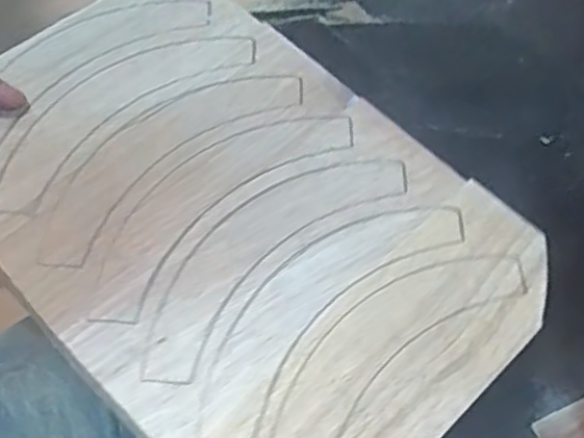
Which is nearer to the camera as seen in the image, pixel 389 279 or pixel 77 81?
pixel 389 279

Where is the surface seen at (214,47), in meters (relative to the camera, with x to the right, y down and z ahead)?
(-0.053, -0.115, 0.463)

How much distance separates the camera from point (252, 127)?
17.06 inches

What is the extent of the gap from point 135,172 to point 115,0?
14.4cm

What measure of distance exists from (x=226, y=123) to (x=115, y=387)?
0.182 m

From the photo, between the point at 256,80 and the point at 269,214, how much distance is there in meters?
0.104

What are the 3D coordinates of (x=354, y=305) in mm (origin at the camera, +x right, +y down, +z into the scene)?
(34, 48, 377)

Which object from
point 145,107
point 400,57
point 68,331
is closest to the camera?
point 68,331

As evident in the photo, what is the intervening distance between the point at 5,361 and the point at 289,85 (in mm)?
268

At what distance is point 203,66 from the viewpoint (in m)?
0.453

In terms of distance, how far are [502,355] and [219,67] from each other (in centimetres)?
25.3

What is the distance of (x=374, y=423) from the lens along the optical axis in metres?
0.344

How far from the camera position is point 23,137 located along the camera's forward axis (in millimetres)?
407

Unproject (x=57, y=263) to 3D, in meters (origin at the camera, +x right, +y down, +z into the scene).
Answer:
(-0.131, 0.025, 0.369)

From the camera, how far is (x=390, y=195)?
417 millimetres

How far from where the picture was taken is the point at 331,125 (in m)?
0.441

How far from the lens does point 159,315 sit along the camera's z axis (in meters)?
0.360

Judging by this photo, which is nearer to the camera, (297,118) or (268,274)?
(268,274)

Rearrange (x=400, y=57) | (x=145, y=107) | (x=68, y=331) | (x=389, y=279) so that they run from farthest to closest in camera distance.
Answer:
(x=400, y=57)
(x=145, y=107)
(x=389, y=279)
(x=68, y=331)

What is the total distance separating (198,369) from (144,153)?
0.142m

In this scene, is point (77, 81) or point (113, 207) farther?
point (77, 81)

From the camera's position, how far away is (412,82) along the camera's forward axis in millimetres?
601

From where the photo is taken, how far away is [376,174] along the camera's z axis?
0.424 meters
